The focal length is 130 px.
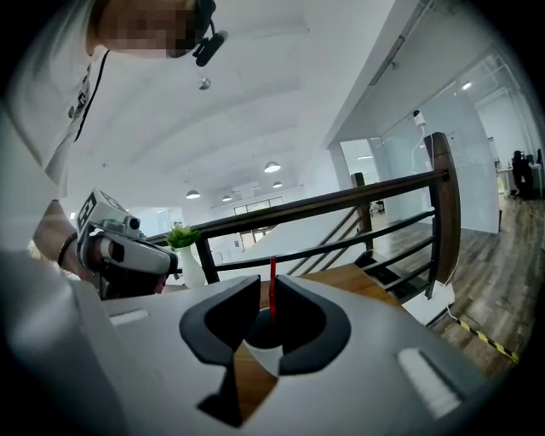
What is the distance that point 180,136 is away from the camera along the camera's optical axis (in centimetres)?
284.3

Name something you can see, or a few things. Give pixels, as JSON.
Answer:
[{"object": "thin red star stick", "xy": [273, 286]}, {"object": "cup", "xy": [261, 354]}]

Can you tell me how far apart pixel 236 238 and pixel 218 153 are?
498.6 cm

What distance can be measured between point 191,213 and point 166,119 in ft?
15.47

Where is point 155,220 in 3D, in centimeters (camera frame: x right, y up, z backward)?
(-601.4, -30.5, -534.9)

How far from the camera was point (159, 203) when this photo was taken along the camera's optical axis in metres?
4.62

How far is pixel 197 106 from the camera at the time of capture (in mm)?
2129

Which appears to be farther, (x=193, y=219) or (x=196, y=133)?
(x=193, y=219)

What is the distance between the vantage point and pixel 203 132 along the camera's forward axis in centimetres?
303.2

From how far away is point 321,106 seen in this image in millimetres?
1822

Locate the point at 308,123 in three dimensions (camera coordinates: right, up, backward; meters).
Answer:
(0.915, 2.261, -2.703)

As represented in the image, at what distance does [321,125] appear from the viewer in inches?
84.13

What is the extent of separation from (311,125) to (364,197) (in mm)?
2981

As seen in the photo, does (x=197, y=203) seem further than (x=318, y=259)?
Yes

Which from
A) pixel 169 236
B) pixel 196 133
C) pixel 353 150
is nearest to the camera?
pixel 169 236

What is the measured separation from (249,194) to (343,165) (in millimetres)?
4808

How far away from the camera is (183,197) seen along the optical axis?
558.0 cm

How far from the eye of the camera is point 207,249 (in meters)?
0.62
